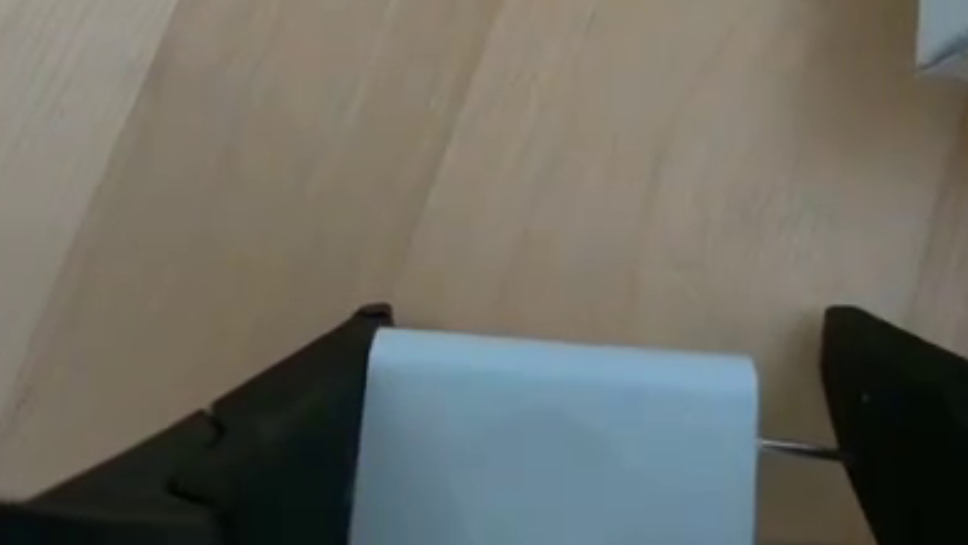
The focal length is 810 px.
Please report the left/right offset of the prongs at (x=800, y=452) from the gripper. Use m. Tell me briefly.
For the prongs at (x=800, y=452): 0.025 metres right.

Where does the prongs at (x=800, y=452) lie vertically with respect to the gripper's line of approach, according to the wrist camera? Use m. Tell me briefly.
Estimate: 0.011 metres down.

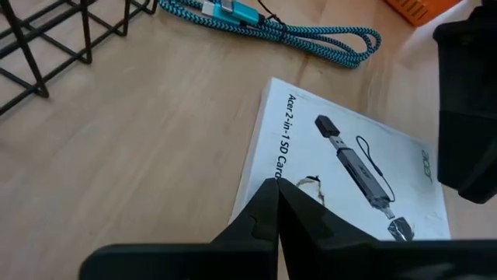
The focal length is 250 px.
Please report the left/right offset of the white printed card packet at (x=349, y=179) from the gripper. Use m. Tell me briefly.
For the white printed card packet at (x=349, y=179): 0.036 metres right.

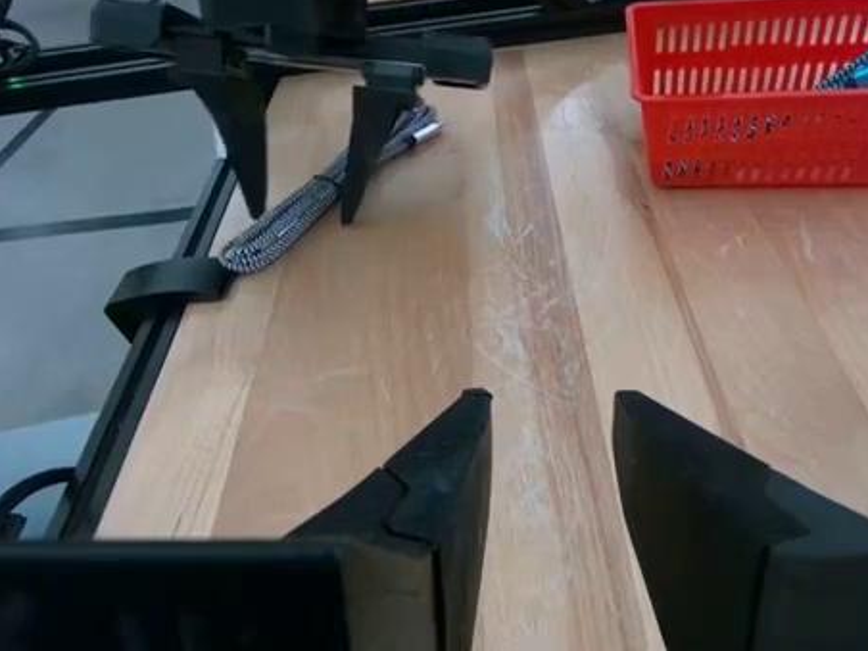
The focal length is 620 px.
Please report the left/right offset of the black frame rail at (x=162, y=344) from the gripper. Use m. Tell me briefly.
For the black frame rail at (x=162, y=344): 0.158 metres left.

